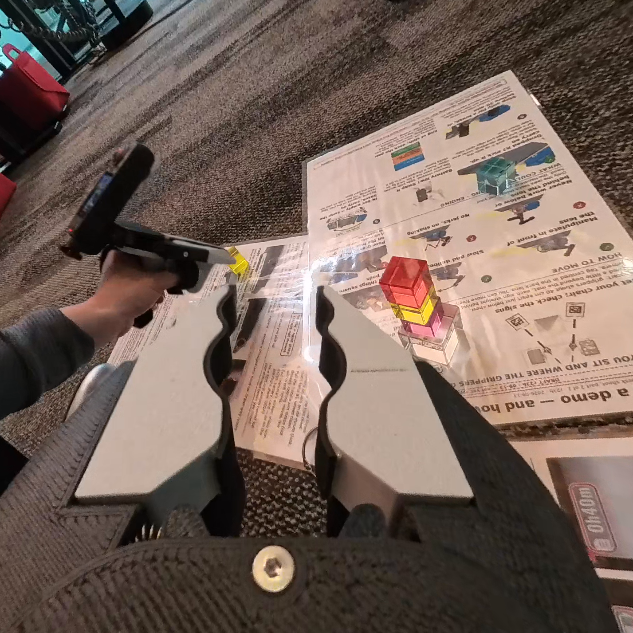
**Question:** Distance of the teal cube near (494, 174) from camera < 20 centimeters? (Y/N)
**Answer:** N

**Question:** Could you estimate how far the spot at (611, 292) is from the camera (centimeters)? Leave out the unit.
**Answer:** 30.4

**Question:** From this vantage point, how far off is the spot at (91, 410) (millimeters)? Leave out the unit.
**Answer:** 74

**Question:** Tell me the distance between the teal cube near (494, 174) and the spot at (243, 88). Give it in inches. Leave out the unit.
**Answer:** 27.7

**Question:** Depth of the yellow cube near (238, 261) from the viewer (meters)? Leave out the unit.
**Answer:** 0.489

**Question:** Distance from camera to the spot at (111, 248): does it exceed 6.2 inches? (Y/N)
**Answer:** Y

